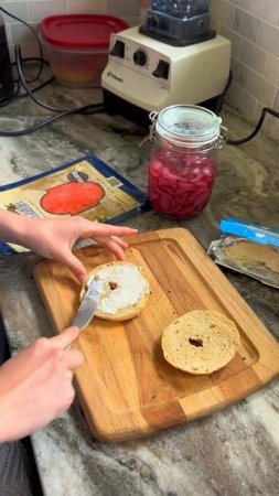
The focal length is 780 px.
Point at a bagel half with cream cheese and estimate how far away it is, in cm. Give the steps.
Pixel: (119, 290)
Edge pixels: (114, 261), (125, 320)
Size in pixels = sqrt((125 - 114)**2 + (320 - 261)**2) = 60 px
Real size ~ 7.9 cm
Depth = focal length * real size / size in pixels = 780 * 7.9 / 60 = 102.7 cm
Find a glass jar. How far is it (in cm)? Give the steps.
Pixel: (183, 159)
Edge pixels: (175, 217), (191, 105)
Size in pixels = sqrt((191 - 175)**2 + (217 - 105)**2) = 113 px
Real size ~ 16.8 cm
Depth = focal length * real size / size in pixels = 780 * 16.8 / 113 = 116.0 cm
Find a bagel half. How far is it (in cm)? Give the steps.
Pixel: (200, 342)
Edge pixels: (162, 348), (238, 335)
Size in pixels = sqrt((238 - 162)**2 + (348 - 335)**2) = 77 px
Real size ~ 9.7 cm
Depth = focal length * real size / size in pixels = 780 * 9.7 / 77 = 98.3 cm
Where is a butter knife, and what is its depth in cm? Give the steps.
Pixel: (87, 306)
Edge pixels: (68, 348), (98, 278)
Size in pixels = sqrt((98 - 68)**2 + (348 - 278)**2) = 76 px
Real size ~ 9.9 cm
Depth = focal length * real size / size in pixels = 780 * 9.9 / 76 = 101.6 cm
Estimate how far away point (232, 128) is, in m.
1.457
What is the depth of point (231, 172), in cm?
133.2
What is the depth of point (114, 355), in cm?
97.5
